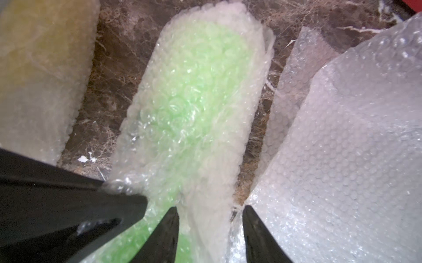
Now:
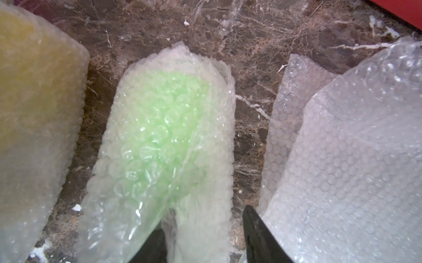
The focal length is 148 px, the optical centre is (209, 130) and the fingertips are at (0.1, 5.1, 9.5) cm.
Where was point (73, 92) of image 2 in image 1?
[84, 39]
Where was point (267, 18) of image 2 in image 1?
out of view
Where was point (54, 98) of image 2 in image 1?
[67, 41]
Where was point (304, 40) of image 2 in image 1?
[315, 17]
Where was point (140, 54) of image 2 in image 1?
[152, 12]
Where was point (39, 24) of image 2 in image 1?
out of view
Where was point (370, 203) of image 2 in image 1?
[356, 174]
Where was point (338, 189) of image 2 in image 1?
[331, 158]
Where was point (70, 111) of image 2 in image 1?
[80, 59]
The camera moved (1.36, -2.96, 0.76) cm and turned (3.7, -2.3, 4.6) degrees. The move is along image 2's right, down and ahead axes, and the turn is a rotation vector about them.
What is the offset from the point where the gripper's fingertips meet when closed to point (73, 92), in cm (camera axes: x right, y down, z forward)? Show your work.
Same point in image 1: (84, 39)
Lens distortion: small, but non-square pixels can throw off triangulation
Depth ≈ 15.5 cm
Right of the camera ≈ -14.4 cm
Down from the camera ≈ -3.8 cm
Offset = (right, down, depth) − fingertips = (-14.4, -3.8, 15.5) − (0.1, 5.1, 9.5) = (-14.5, -8.9, 6.0) cm
Between the fingers? no
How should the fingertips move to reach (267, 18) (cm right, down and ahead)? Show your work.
Same point in image 1: out of view, so can't triangulate
Depth ≈ 19.6 cm
Right of the camera ≈ 7.6 cm
Down from the camera ≈ -13.8 cm
Offset = (right, down, depth) − fingertips = (7.6, -13.8, 19.6) − (0.1, 5.1, 9.5) = (7.5, -18.9, 10.1) cm
Between the fingers? no
